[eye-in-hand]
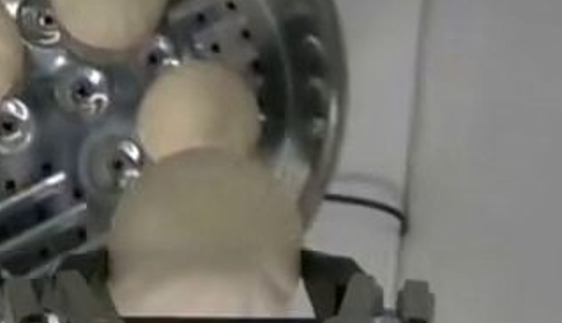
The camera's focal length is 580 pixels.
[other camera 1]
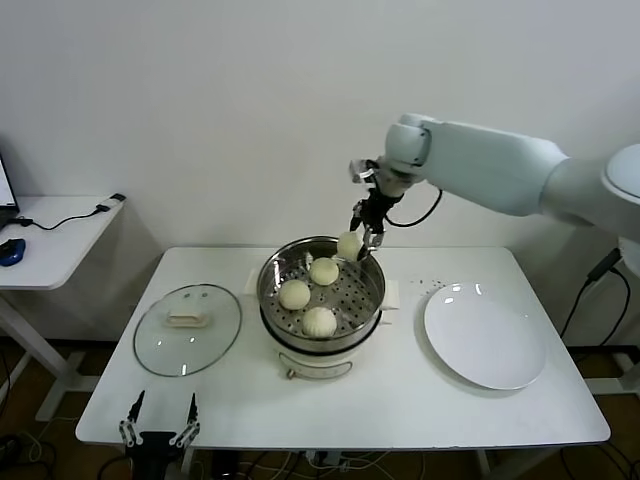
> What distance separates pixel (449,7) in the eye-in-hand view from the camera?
24 inches
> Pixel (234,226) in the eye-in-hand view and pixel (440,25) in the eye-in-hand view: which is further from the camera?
Pixel (440,25) in the eye-in-hand view
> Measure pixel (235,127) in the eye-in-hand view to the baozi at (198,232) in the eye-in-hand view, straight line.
5 inches
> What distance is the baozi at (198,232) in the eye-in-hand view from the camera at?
9 inches
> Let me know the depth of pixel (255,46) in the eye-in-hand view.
15 inches
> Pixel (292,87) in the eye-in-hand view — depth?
15 inches
